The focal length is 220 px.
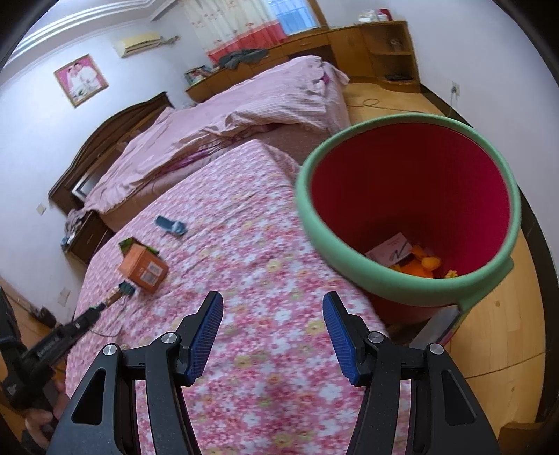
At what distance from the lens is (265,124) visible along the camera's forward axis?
65.7 centimetres

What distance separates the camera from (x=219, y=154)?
30.58 inches

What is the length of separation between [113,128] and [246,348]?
2674 mm

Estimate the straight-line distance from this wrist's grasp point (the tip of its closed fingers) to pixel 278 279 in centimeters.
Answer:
5.1

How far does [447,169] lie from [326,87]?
866 millimetres

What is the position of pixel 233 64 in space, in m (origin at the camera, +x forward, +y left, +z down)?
(2.243, 0.580, -2.433)

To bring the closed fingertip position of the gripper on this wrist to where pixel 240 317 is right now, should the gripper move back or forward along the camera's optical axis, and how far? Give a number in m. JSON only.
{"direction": "forward", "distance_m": 0.041}

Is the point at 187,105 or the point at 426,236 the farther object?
the point at 187,105

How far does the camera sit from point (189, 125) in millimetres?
1269

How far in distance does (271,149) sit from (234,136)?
36.7 cm

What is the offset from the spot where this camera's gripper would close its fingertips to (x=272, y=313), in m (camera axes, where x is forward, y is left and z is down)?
(0.033, 0.003, 0.021)

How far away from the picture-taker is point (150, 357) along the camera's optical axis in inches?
2.39

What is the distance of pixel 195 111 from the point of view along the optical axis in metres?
1.722

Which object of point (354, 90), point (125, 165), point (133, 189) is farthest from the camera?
point (354, 90)

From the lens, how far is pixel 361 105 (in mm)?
1600

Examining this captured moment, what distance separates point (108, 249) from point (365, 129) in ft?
1.932

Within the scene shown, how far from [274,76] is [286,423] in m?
1.692

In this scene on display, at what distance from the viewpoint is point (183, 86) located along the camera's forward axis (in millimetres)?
2622

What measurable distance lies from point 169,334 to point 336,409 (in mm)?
105

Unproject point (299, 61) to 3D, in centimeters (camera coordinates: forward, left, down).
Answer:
(129.5, -19.7, -143.0)

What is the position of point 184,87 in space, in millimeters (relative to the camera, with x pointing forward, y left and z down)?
(2654, 1461, -2464)

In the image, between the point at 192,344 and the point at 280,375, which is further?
the point at 280,375

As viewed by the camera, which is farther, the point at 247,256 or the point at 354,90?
the point at 354,90

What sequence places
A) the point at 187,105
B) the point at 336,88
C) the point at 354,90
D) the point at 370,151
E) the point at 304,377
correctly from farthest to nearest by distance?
the point at 187,105 → the point at 354,90 → the point at 336,88 → the point at 370,151 → the point at 304,377

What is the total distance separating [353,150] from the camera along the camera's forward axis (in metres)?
0.257

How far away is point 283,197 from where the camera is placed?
242 millimetres

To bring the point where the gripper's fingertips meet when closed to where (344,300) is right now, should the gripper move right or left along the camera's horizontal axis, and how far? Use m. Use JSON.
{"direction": "right", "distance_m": 0.049}
